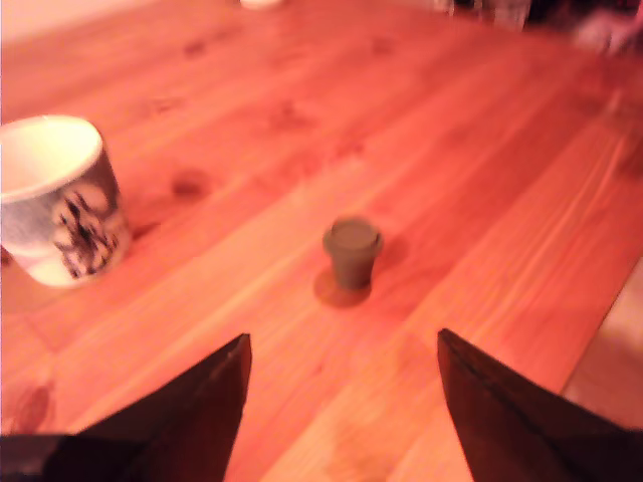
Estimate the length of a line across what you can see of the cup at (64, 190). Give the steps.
True size ≈ 10.9 cm
Endpoints: (63, 115), (67, 286)
Apparent size = √((67 - 63)² + (286 - 115)²) = 171 px
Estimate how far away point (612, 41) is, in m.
0.54
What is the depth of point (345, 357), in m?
0.25
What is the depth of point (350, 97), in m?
0.46
